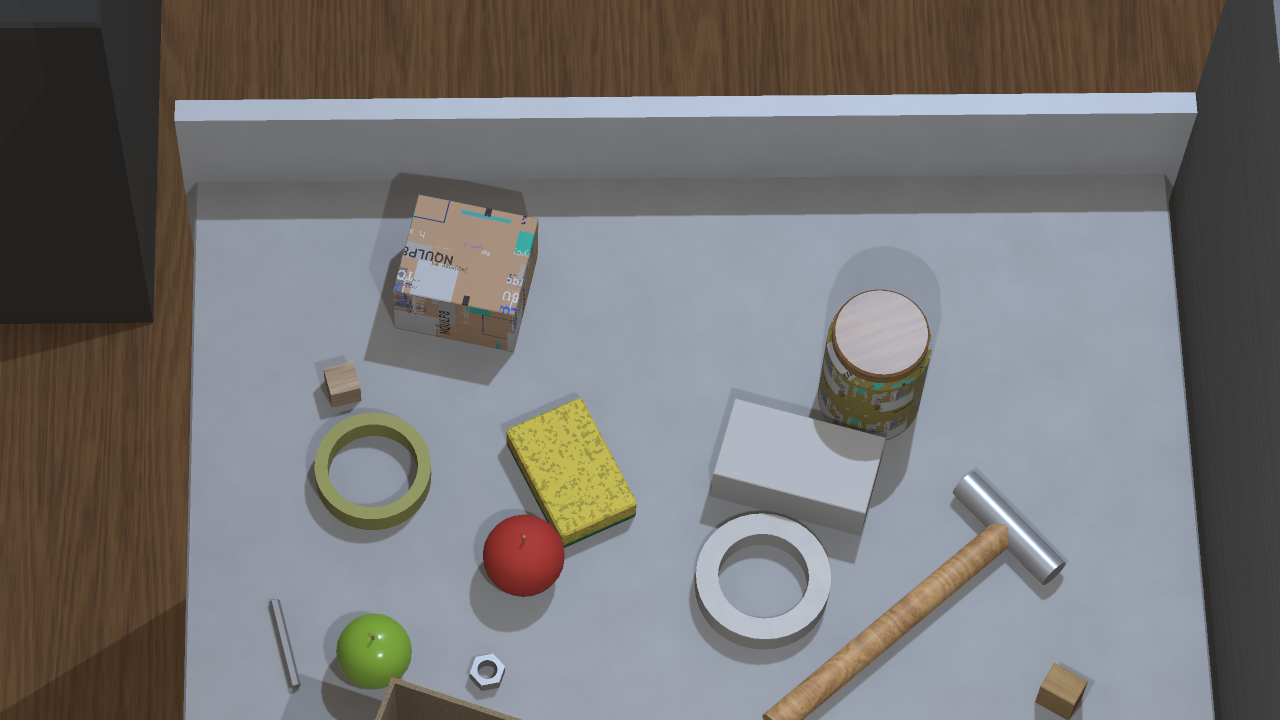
- Find the real distance, not the image one, between the cube @ column 342, row 384 and the nut @ column 487, row 662.
[1] 0.13 meters
[2] 0.27 meters
- 2
- What's the camera's distance to the cube @ column 342, row 384?
[1] 5.48 meters
[2] 8.60 meters
[3] 3.49 meters
- 3
- What's the distance to point column 472, row 294 from the camera position?
[1] 5.09 meters
[2] 1.62 meters
[3] 3.47 meters
[4] 2.37 meters
- 3
- how far is the block @ column 1061, row 691 from point column 472, row 294 in real life
[1] 0.15 meters
[2] 0.30 meters
[3] 0.60 meters
[4] 1.18 meters
- 3
- What is the distance between point column 457, row 255 and point column 889, row 573, measured point to point?
[1] 0.23 meters
[2] 0.45 meters
[3] 0.12 meters
[4] 0.06 meters
- 2
- Tell me the distance between point column 386, row 655 and point column 218, row 418.
[1] 0.59 meters
[2] 1.24 meters
[3] 2.60 meters
[4] 0.28 meters
- 4
